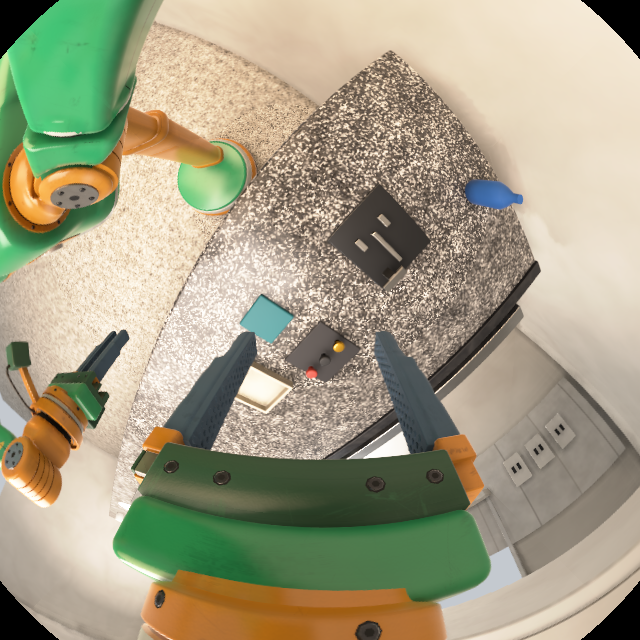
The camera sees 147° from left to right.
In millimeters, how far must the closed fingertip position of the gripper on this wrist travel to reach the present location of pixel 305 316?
395

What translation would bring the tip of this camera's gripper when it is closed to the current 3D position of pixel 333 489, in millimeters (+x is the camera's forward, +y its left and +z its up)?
(-120, -6, -23)

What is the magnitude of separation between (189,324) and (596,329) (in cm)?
138.7

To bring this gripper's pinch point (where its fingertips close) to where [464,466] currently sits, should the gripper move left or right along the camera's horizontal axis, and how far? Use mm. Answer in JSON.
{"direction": "right", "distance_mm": 48}

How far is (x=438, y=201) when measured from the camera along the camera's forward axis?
0.464 metres

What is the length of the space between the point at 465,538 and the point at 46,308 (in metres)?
2.684

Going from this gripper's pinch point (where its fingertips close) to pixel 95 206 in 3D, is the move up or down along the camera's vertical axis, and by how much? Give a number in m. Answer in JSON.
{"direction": "up", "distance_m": 0.144}

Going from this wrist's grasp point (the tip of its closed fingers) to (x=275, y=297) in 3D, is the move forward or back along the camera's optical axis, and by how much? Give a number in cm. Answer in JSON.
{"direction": "forward", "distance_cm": 36.1}

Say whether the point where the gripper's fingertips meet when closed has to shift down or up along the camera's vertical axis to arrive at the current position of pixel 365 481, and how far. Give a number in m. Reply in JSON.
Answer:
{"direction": "down", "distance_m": 0.022}

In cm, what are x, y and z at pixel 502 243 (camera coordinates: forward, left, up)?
(53.0, -49.9, 20.9)

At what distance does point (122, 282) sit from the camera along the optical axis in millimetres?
1289

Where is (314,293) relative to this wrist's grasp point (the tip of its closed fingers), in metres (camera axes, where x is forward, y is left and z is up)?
(0.369, 0.009, 0.073)

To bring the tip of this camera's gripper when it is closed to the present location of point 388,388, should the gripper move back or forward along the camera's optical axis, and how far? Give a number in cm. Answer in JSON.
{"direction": "back", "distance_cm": 4.4}

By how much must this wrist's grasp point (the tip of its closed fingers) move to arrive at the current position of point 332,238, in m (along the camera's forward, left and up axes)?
(0.307, -0.028, 0.177)

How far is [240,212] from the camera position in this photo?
1.414ft

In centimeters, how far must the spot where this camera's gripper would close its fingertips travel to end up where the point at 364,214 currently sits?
37.8

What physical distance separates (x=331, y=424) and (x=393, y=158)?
0.766 m

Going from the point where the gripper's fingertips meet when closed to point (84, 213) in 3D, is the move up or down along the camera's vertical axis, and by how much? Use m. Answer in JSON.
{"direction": "up", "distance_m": 0.130}

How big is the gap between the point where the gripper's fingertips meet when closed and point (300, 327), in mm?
408

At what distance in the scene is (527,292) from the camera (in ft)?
3.221
